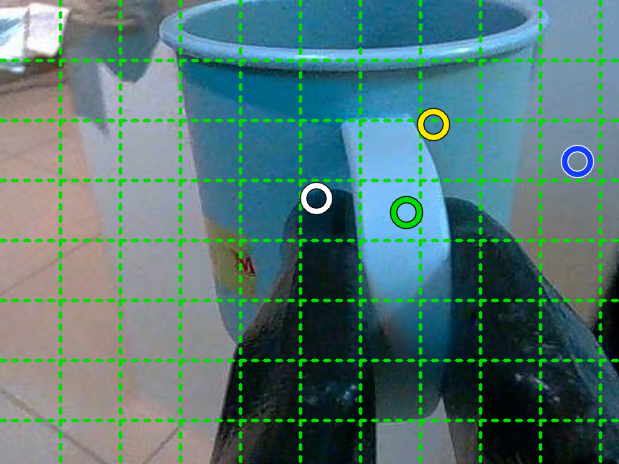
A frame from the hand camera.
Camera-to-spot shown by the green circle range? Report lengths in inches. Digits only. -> 2.9
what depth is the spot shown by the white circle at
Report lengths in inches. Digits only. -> 4.0
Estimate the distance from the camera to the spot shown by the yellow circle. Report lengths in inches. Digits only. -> 3.8
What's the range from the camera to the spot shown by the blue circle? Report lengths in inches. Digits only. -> 15.7
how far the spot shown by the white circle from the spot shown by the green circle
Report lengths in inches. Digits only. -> 1.1
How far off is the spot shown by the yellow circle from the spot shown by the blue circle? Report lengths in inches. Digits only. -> 13.8
